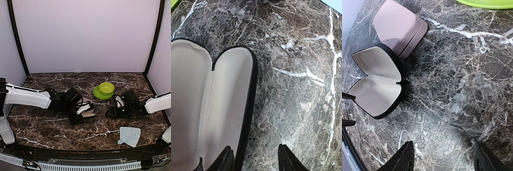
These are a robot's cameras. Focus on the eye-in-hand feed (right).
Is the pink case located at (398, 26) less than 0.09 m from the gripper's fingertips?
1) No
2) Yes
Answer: 1
